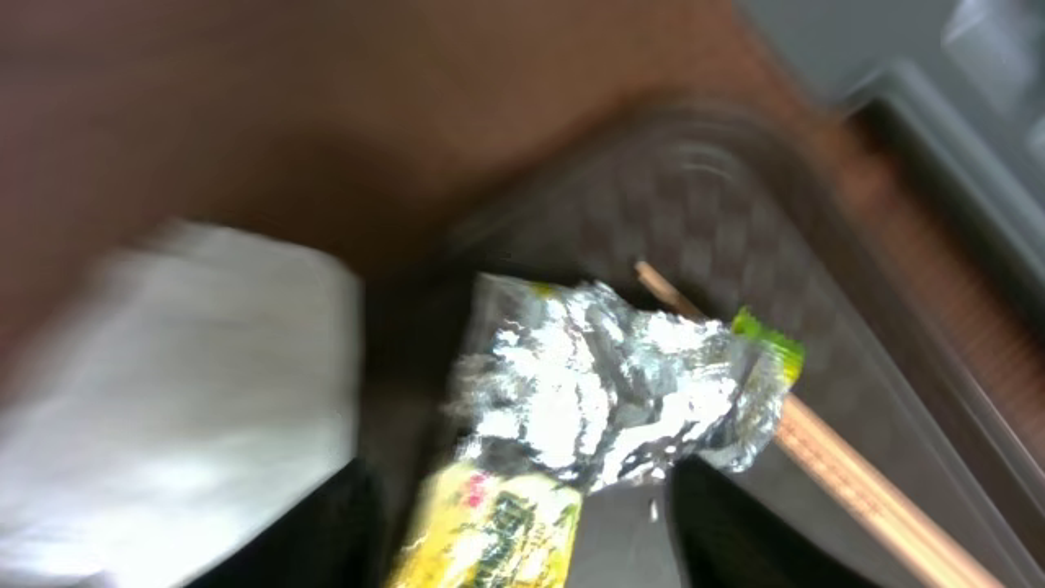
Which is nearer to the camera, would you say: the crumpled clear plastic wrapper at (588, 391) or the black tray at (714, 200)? the crumpled clear plastic wrapper
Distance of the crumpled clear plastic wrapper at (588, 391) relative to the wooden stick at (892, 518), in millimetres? 123 mm
